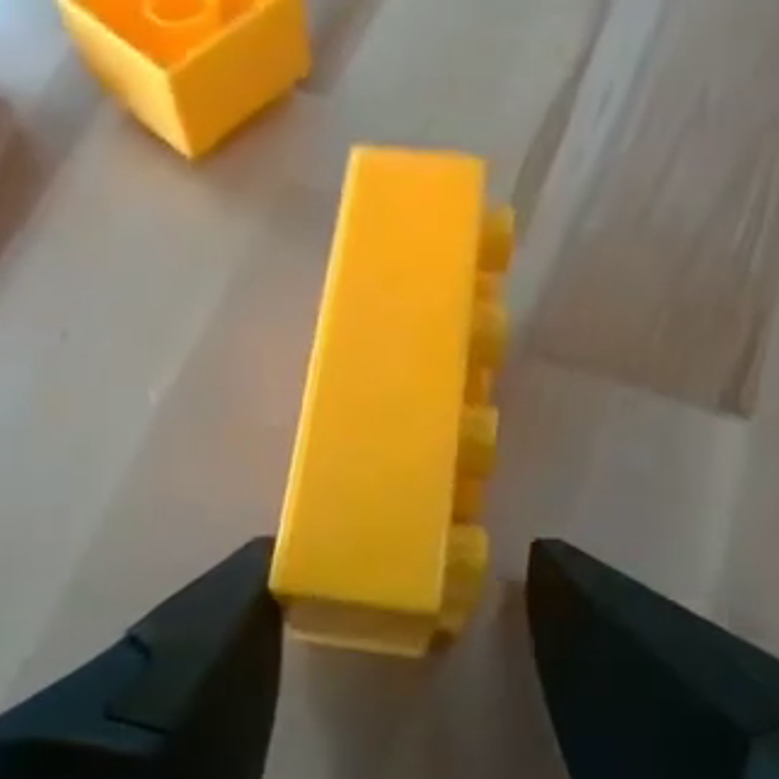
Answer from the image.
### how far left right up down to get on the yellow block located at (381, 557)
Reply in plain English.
In the wrist camera view, aligning the jaws with the yellow block located at (381, 557) takes a move of 0.2 inches left and 0.6 inches up.

